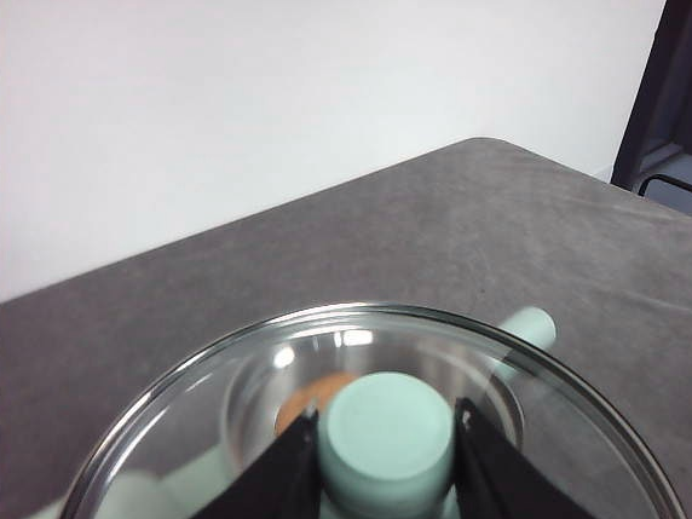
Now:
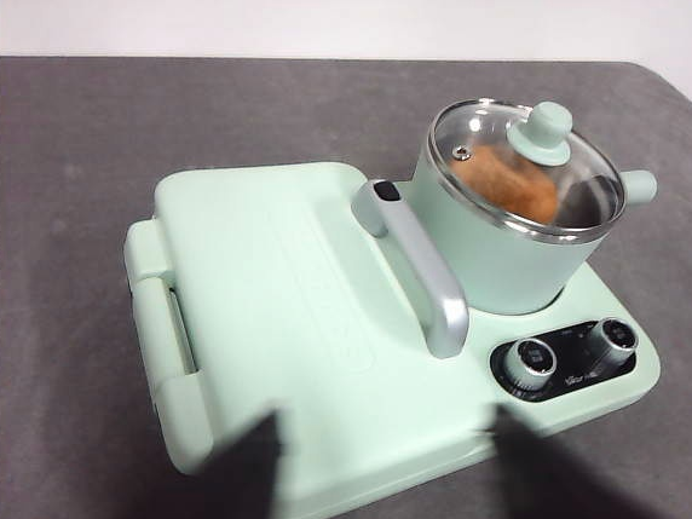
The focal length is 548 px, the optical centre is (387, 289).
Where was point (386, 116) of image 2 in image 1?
[214, 309]
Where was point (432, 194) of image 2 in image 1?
hidden
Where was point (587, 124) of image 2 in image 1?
[451, 225]
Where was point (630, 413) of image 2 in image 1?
out of view
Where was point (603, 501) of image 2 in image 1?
on the gripper
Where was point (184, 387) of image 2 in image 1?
out of view
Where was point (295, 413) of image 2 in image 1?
out of view
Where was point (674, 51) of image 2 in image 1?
[511, 112]
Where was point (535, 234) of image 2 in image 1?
out of view
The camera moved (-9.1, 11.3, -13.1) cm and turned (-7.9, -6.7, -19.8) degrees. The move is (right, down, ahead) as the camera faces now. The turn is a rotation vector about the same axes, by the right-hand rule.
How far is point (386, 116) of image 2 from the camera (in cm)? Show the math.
Match in image 1: (214, 309)
Lens distortion: small
Without the rotation = (214, 309) rotated by (7.9, 6.7, 19.8) degrees = (296, 187)
Disparity in x = 296 - 386 = -90 px
Pixels from centre = 296 - 387 = -91 px
Depth = (focal length * move right - pixels from centre * move ahead) / disparity = (548 * (-9.1) - (-91) * (-13.1)) / (-90) = (-4986.8 - 1192.1) / (-90) = -6178.9 / (-90) = 68.7 cm
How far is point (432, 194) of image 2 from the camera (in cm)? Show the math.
Match in image 1: hidden, so can't triangulate
Estimated depth ~ 40.2 cm
